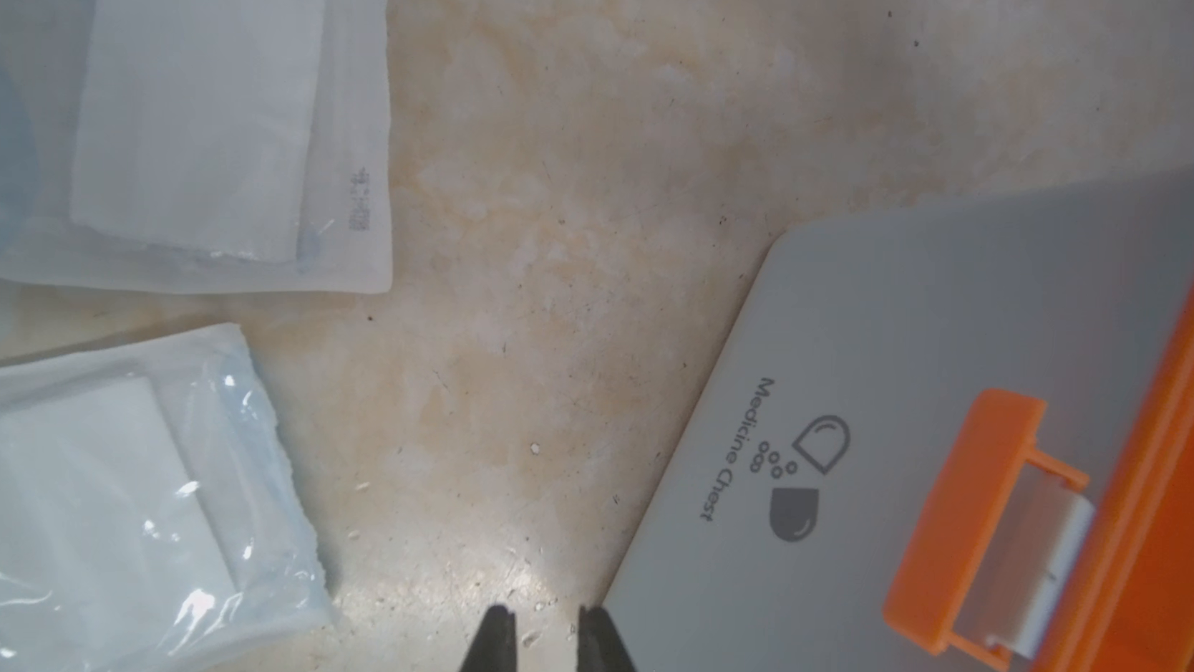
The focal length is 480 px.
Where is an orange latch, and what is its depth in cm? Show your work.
Pixel: (996, 443)
Edge pixels: (936, 654), (1045, 402)
Apparent size = √((1045 - 936)² + (654 - 402)²) = 275 px
True size ≈ 5.0 cm
Depth = focal length · true size / apparent size = 480 · 5.0 / 275 = 8.7 cm
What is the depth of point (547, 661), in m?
0.202
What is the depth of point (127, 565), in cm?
14.1
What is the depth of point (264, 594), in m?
0.156
